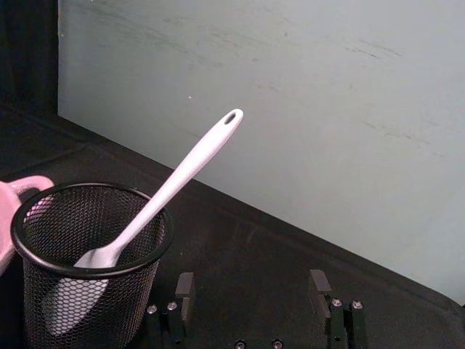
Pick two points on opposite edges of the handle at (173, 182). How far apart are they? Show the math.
True size ≈ 14.0 cm
Edge pixels: (110, 248), (242, 111)
Size in the image = √((242 − 110)² + (248 − 111)²) = 190 px
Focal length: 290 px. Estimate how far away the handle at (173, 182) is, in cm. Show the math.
Depth = focal length × true size ÷ size in the image = 290 × 14.0 ÷ 190 = 21.4 cm
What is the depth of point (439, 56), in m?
0.553
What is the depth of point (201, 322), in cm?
28.0
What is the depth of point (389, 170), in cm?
65.9
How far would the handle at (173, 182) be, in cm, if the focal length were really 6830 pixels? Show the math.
Depth = focal length × true size ÷ size in the image = 6830 × 14.0 ÷ 190 = 503.3 cm
